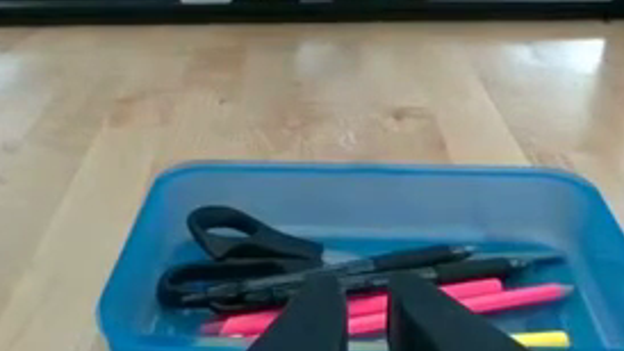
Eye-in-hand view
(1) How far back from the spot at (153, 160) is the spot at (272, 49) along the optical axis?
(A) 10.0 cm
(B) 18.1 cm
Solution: (B)
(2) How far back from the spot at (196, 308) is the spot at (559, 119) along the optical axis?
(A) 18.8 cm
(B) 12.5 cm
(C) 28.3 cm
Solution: (A)
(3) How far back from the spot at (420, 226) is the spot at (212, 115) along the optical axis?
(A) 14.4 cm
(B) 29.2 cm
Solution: (A)
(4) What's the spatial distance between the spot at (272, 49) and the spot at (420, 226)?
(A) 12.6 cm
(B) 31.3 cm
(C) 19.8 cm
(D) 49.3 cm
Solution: (B)
